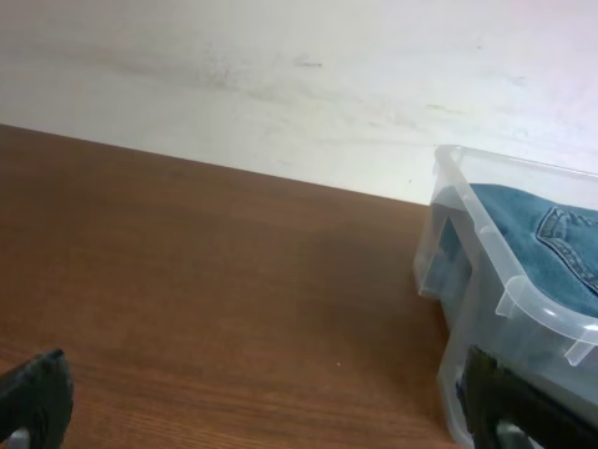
The denim at (581, 243), relative to the gripper: left side or right side?
[a] right [b] left
Answer:
a
Given the gripper's current pointing direction, how far ahead of the fingertips is the denim at (581, 243)?
[a] 28 millimetres [b] 211 millimetres [c] 108 millimetres [d] 55 millimetres
Answer:
b
